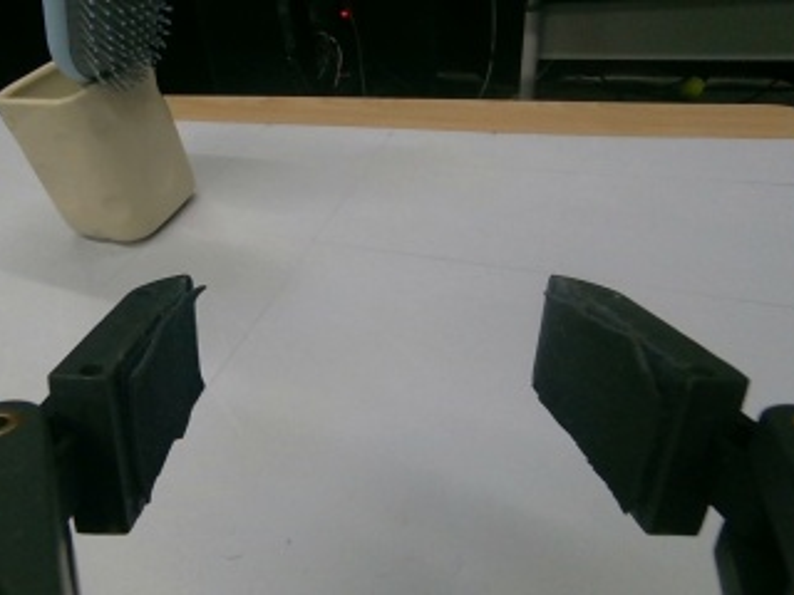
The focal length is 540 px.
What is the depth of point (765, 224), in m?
0.280
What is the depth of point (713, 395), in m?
0.067
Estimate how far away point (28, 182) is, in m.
0.492
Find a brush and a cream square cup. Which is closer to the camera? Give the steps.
Brush: pixel (107, 33), depth ≈ 28.5 cm
Cream square cup: pixel (95, 135), depth ≈ 32.1 cm
Comparison: 28.5 < 32.1
Closer: brush
